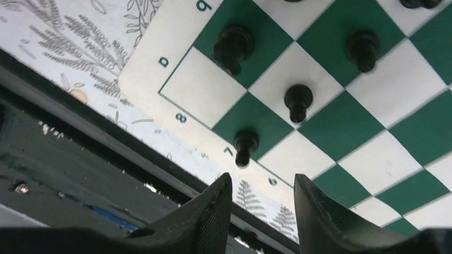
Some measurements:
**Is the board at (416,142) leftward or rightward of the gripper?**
Right

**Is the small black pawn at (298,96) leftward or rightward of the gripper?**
Right

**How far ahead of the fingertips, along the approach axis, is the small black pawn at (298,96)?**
Around 0.033 meters

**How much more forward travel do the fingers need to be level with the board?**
Around 0.026 meters

